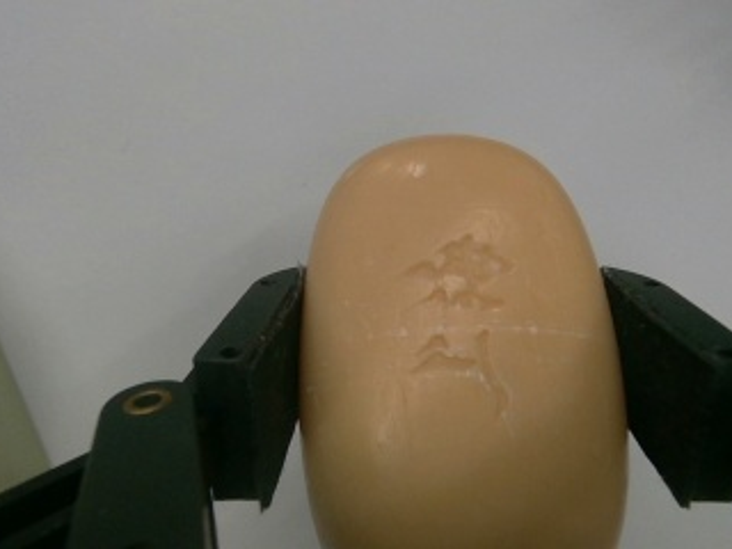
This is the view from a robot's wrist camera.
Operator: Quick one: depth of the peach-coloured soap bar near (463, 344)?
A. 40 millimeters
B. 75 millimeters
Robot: B. 75 millimeters
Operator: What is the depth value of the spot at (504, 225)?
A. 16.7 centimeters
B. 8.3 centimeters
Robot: B. 8.3 centimeters
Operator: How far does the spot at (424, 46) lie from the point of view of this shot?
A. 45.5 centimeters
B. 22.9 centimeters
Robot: B. 22.9 centimeters
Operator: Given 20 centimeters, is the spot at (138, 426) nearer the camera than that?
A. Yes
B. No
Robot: A. Yes
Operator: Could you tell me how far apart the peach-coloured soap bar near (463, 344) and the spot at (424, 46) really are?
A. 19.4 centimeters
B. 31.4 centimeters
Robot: A. 19.4 centimeters
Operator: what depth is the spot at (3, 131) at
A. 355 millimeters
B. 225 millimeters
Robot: B. 225 millimeters
